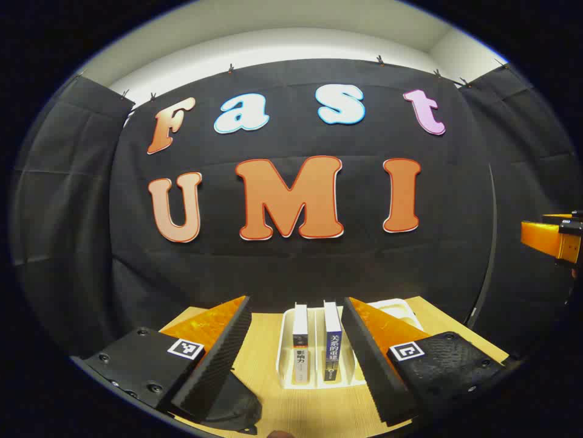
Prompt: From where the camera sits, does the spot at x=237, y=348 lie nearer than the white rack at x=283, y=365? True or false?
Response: true

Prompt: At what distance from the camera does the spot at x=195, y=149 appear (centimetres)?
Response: 68.2

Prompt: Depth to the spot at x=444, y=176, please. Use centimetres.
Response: 57.0

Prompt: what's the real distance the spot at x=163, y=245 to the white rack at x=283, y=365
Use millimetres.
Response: 741

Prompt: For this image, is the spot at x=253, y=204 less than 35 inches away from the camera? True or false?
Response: true

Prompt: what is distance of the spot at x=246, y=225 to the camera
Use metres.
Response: 0.687

